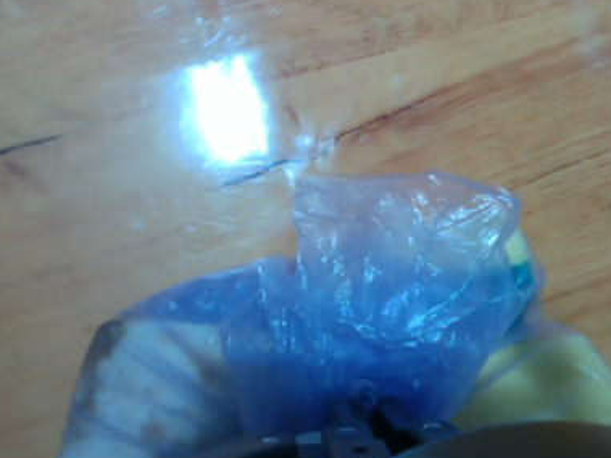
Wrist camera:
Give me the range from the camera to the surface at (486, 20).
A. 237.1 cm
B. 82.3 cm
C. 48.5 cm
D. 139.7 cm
C. 48.5 cm
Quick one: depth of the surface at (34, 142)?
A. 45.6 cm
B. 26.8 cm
A. 45.6 cm
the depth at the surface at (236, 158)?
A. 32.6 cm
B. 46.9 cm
B. 46.9 cm
